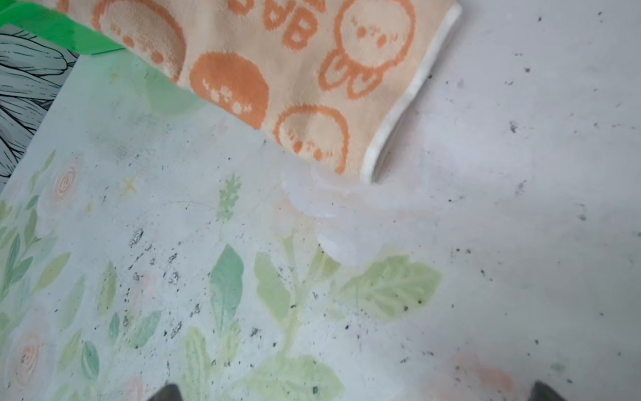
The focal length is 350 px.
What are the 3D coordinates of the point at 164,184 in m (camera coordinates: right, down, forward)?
(-0.133, -0.013, 0.315)

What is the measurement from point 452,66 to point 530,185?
8.0cm

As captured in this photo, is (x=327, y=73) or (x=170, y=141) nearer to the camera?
(x=327, y=73)

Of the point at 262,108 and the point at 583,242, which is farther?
the point at 262,108

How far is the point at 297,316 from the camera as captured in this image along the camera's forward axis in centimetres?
19.7

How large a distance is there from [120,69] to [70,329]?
0.287 meters

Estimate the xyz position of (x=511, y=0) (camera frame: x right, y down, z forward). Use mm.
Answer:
(107, -104, 184)

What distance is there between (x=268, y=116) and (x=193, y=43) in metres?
0.054

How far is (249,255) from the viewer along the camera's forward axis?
0.761 feet

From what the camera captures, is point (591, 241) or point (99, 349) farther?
point (99, 349)

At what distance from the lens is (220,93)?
0.208m

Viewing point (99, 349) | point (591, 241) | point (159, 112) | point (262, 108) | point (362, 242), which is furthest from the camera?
point (159, 112)

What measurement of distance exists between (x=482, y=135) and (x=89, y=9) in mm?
207

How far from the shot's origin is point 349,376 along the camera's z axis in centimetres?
16.9

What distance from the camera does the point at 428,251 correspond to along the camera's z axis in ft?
0.544

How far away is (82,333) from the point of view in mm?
311

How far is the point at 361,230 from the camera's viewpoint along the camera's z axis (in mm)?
191

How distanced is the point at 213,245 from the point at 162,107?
17.8cm

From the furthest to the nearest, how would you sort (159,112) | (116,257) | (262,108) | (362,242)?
1. (159,112)
2. (116,257)
3. (262,108)
4. (362,242)

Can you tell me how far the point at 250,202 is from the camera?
0.248 m

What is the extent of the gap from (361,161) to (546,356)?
0.119 meters

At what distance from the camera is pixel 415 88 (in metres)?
0.189

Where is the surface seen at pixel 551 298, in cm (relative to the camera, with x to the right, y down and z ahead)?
(9.4, 3.7, 13.1)
